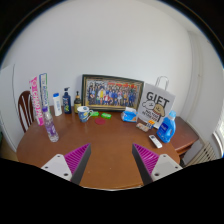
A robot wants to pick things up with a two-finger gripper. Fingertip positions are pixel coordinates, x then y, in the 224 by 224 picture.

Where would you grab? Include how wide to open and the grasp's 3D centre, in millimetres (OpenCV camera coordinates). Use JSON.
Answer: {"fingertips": [[40, 113], [50, 112]], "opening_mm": 69, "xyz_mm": [-354, 8, 357]}

